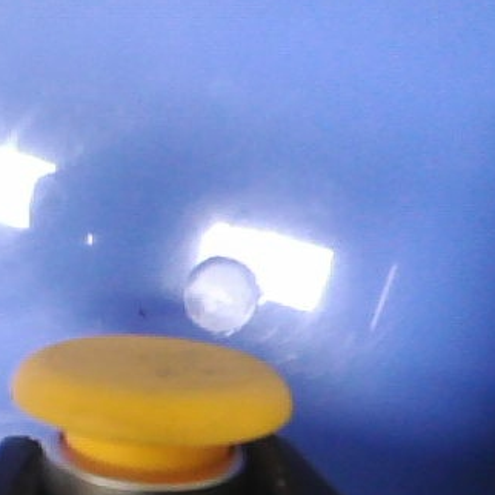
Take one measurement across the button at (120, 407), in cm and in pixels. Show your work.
Real span ≈ 3.9 cm
Opposite edges: (16, 403), (290, 414)
Span in the image = √((290 − 16)² + (414 − 403)²) = 274 px
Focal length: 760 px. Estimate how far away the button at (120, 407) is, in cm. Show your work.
Distance = focal length × real span / span in the image = 760 × 3.9 / 274 = 10.8 cm
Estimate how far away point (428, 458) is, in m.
0.15
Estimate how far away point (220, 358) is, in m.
0.12
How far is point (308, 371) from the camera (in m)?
0.15
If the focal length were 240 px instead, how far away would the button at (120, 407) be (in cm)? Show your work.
Distance = focal length × real span / span in the image = 240 × 3.9 / 274 = 3.4 cm
